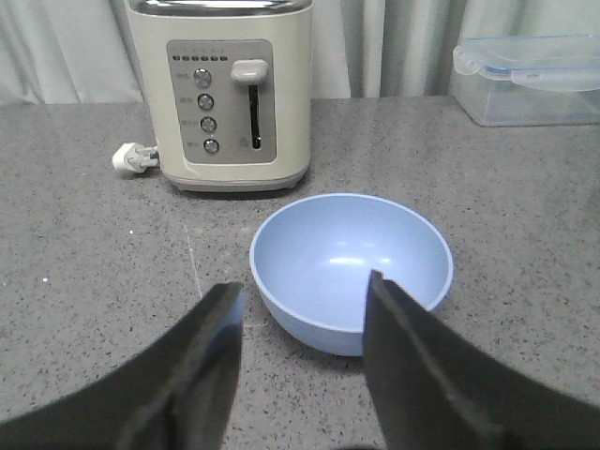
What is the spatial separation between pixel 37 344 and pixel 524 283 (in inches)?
13.96

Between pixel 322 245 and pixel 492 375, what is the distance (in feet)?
0.954

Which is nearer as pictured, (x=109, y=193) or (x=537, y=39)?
(x=109, y=193)

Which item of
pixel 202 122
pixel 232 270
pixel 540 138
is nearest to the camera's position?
pixel 232 270

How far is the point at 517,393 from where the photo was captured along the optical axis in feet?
0.227

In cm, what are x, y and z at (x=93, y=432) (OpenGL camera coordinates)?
(-2.7, -3.0, -6.0)

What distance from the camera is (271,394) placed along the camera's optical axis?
11.14 inches

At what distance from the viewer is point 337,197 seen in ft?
1.177

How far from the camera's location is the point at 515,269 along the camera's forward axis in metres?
0.371

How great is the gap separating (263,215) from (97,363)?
188mm

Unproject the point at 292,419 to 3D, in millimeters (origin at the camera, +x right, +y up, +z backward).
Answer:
(-5, -125, -270)

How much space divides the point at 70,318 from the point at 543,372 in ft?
1.055

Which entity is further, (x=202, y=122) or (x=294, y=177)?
(x=294, y=177)

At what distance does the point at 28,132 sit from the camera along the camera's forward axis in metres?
0.574

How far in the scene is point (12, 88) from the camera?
635 mm

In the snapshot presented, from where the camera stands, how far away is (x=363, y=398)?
28.0 cm

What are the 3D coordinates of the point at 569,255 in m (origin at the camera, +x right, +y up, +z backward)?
(0.222, -0.042, -0.384)

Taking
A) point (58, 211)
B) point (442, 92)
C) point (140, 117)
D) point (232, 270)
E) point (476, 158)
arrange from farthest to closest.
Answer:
point (442, 92) → point (140, 117) → point (476, 158) → point (58, 211) → point (232, 270)

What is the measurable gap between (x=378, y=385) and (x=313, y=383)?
0.194m

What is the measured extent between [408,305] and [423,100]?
1.932 ft

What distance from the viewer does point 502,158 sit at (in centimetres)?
51.4

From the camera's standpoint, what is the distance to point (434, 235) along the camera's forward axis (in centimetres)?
32.1

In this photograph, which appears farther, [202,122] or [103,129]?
[103,129]
